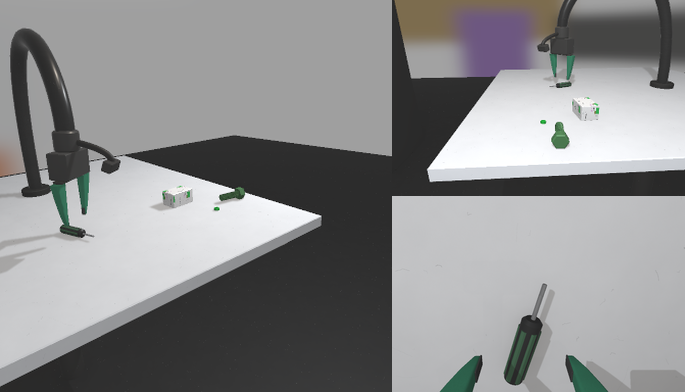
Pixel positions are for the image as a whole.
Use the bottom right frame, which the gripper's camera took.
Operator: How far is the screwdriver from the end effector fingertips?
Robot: Around 0.8 in
